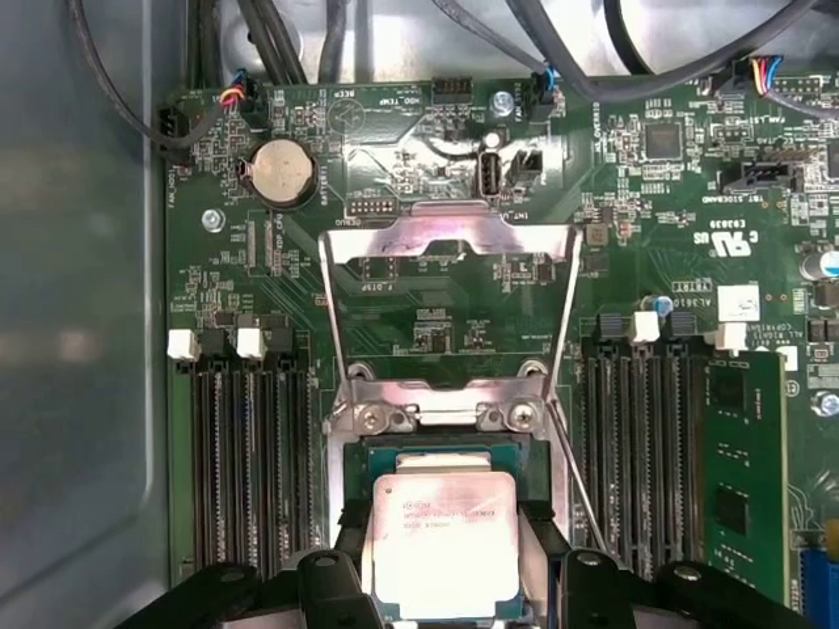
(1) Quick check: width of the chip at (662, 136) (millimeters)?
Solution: My estimate is 11mm.
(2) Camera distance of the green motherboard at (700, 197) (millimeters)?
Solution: The camera is 166mm from the green motherboard at (700, 197).
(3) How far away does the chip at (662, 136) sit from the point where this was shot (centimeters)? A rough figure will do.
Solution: Around 17cm.
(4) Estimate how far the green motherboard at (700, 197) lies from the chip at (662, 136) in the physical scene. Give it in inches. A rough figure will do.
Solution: Approximately 1in.
